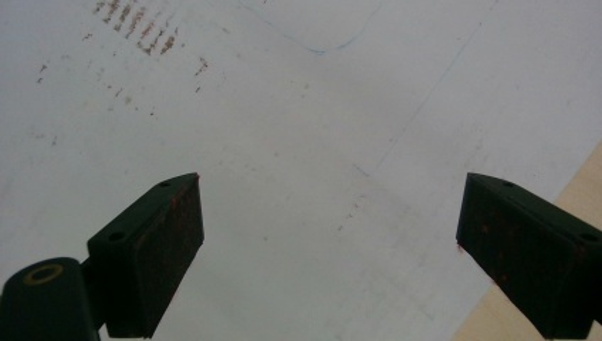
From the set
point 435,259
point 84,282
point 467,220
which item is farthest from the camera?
point 435,259

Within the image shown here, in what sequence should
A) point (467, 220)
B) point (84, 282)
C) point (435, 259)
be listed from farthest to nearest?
point (435, 259) → point (467, 220) → point (84, 282)

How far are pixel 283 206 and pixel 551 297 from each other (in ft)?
0.59

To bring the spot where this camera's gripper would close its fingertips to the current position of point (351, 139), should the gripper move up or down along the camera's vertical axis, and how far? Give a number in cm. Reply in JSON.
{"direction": "up", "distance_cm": 2.9}

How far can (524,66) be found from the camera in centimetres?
23.1

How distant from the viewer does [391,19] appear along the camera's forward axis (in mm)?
235

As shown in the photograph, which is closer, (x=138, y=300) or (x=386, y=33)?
(x=138, y=300)

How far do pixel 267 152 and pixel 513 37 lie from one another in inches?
8.09

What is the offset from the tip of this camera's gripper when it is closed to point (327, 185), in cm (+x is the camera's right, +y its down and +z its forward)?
(1.1, 0.5, 11.9)

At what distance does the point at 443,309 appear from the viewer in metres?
0.23

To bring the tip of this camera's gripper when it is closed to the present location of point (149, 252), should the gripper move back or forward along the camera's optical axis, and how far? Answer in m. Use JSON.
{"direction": "back", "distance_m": 0.046}

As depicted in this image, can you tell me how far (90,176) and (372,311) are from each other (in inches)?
9.38

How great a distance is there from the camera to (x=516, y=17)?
233mm

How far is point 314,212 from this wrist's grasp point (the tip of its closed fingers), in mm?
121

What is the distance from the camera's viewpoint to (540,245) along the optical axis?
0.07 m

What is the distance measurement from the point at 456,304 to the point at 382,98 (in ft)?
0.53

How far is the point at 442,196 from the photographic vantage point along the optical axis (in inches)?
8.98

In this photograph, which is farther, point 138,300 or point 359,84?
point 359,84

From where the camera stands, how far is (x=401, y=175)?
0.754 ft

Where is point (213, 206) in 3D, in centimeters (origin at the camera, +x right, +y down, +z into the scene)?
(-6.6, 2.8, 23.3)

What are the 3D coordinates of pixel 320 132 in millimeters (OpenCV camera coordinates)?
(15, -28, 233)

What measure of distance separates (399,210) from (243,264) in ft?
0.40

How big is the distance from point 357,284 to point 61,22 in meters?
0.31

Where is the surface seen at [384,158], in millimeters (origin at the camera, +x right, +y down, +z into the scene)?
(62, -9, 231)

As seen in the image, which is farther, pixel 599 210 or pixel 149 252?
pixel 599 210

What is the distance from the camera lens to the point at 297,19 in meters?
0.24

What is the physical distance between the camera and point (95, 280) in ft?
0.21
